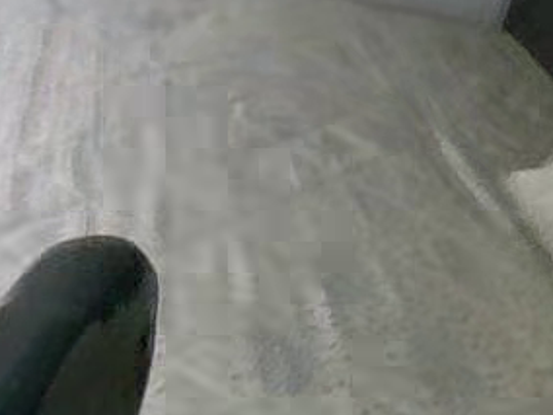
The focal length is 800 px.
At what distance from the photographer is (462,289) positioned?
2.547 ft

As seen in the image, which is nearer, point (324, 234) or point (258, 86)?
point (324, 234)

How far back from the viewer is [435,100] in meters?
1.18

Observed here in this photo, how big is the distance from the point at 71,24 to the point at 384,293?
0.59 metres

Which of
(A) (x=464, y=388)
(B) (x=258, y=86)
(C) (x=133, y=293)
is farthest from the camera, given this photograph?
(B) (x=258, y=86)

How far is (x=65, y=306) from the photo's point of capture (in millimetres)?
82

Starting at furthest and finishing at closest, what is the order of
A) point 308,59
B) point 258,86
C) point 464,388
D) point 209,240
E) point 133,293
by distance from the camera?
1. point 308,59
2. point 258,86
3. point 209,240
4. point 464,388
5. point 133,293

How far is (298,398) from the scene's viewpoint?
1.961 feet

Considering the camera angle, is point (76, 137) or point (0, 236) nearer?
point (0, 236)

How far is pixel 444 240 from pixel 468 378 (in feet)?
0.71

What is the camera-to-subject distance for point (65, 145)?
0.82m

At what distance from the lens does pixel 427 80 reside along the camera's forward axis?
1239 millimetres

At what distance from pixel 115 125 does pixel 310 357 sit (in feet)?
1.23

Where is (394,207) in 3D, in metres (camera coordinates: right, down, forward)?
(0.135, 0.000, 0.882)

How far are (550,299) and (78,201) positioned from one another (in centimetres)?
47.9

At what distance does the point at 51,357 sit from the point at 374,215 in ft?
2.60

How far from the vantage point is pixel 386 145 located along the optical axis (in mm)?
1007

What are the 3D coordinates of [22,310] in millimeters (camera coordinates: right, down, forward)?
(-25, 10, 82)

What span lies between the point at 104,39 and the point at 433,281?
551 mm

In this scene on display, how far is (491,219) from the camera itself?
91.4cm

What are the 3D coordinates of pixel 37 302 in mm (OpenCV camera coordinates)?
(-24, 10, 83)

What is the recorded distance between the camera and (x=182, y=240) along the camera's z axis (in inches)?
28.83
